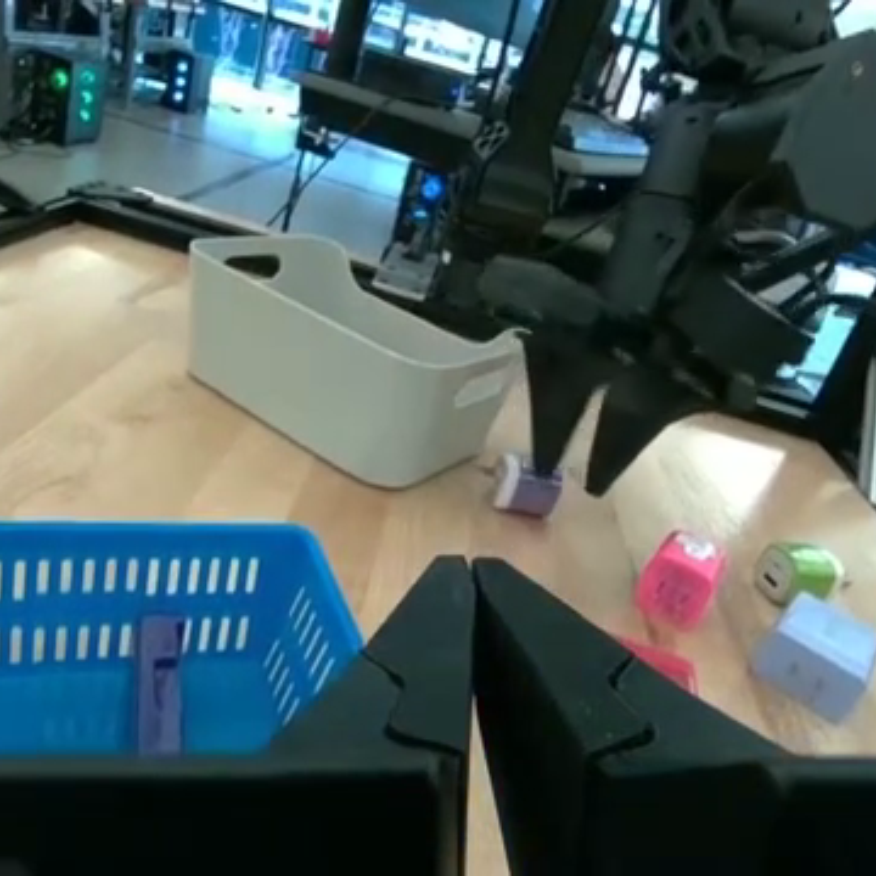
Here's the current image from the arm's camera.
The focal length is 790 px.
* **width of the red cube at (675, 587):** 34 mm
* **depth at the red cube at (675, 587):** 399 mm
